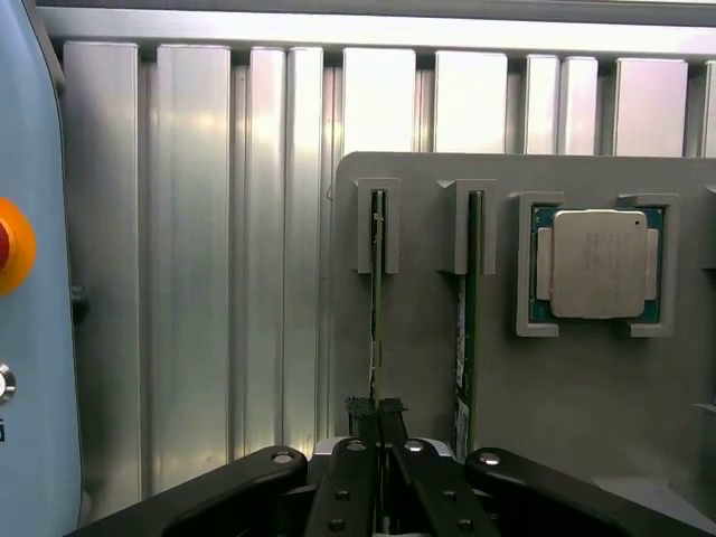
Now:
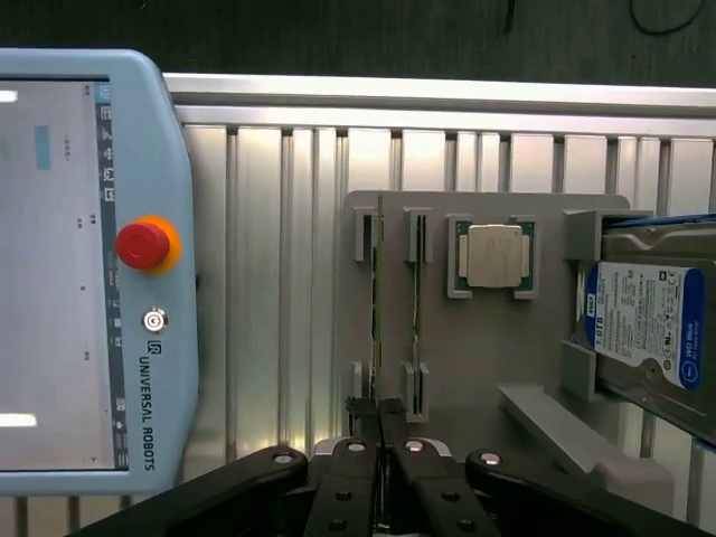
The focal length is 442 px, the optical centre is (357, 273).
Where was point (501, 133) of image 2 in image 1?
[601, 58]
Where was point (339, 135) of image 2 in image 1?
[329, 60]
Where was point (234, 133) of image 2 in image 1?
[151, 56]
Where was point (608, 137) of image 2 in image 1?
out of view
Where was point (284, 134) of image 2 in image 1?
[236, 58]
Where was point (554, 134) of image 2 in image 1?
[689, 60]
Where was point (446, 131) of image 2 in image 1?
[509, 53]
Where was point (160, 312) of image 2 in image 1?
[2, 368]
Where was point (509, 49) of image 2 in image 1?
hidden
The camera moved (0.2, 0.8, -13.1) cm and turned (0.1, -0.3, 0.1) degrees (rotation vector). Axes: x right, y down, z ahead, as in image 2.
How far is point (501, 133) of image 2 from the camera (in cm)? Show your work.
Match in image 1: (601, 58)
Lens distortion: small
Without the rotation = (601, 58) rotated by (-0.1, 0.3, -0.1) degrees = (603, 58)
Parallax in x = 603 - 501 = 102 px
Pixels from centre = 603 - 357 = 246 px
Depth = (focal length * move right - pixels from centre * move ahead) / parallax = (442 * 0.2 - 246 * (-13.1)) / 102 = (88.4 - (-3222.6)) / 102 = 3311 / 102 = 32.5 cm
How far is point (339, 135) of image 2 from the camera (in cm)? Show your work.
Match in image 1: (329, 60)
Lens distortion: small
Without the rotation = (329, 60) rotated by (-0.1, 0.3, -0.1) degrees = (331, 61)
Parallax in y = 61 - 135 = -74 px
Pixels from centre = 61 - 273 = -212 px
Depth = (focal length * move down - pixels from centre * move ahead) / parallax = (442 * 0.8 - (-212) * (-13.1)) / (-74) = (353.6 - 2777.2) / (-74) = -2423.6 / (-74) = 32.8 cm
